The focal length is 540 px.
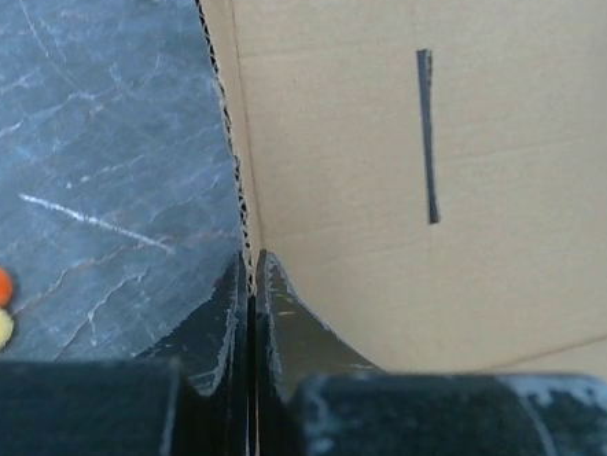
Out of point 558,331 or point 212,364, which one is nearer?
point 212,364

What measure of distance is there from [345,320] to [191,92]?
13.1 cm

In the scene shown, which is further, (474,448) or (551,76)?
(551,76)

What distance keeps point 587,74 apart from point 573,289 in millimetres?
80

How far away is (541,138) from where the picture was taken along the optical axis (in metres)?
0.20

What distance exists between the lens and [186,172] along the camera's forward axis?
0.747 feet

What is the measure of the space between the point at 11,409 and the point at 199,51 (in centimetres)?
25.2

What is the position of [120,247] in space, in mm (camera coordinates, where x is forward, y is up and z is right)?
(207, -8, -72)

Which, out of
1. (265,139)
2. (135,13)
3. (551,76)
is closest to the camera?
(265,139)

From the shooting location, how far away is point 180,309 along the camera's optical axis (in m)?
0.20

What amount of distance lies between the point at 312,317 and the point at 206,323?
0.065 ft

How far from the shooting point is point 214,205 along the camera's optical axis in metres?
0.22

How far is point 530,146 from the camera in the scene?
0.656ft

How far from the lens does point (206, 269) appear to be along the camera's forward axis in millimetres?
209

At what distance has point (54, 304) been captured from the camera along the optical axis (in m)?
0.19

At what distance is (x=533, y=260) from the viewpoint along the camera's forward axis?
0.20 metres

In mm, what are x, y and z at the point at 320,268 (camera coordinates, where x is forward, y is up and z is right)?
(185, -14, 5)

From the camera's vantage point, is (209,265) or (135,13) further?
(135,13)

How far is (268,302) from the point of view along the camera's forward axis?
0.357 ft

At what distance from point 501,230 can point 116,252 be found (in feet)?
0.48

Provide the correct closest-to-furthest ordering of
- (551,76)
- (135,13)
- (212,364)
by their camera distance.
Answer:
(212,364) → (551,76) → (135,13)

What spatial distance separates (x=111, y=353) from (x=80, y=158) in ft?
0.28

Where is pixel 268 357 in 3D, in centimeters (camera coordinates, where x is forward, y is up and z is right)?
(8.2, -2.0, -0.5)
